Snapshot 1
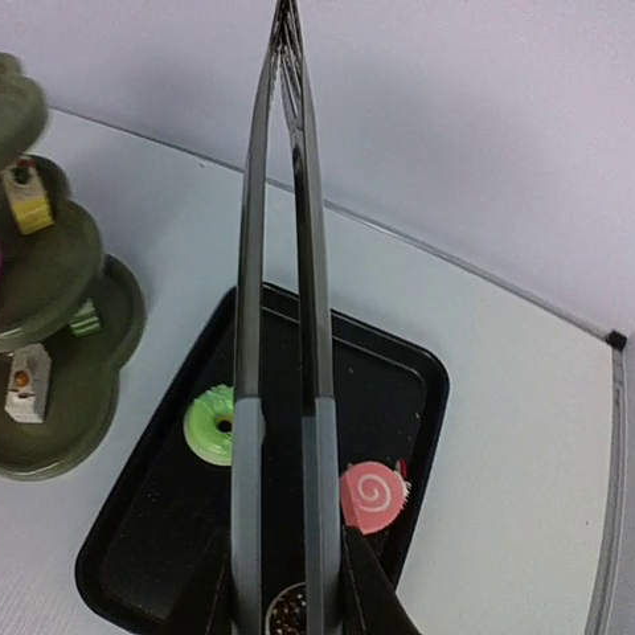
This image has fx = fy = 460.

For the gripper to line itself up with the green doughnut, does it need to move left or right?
left
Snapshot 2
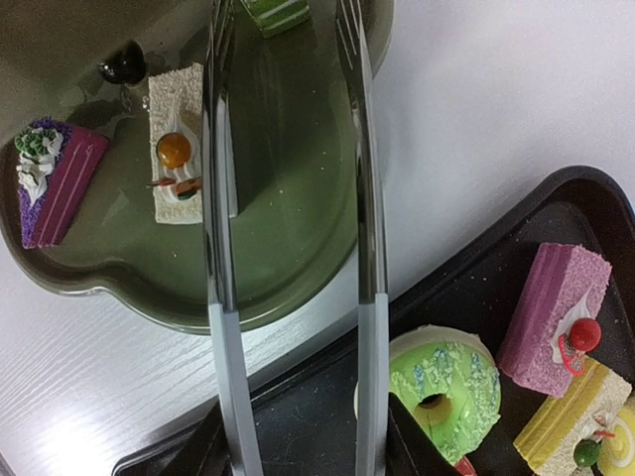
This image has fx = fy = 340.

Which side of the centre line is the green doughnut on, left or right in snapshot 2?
right
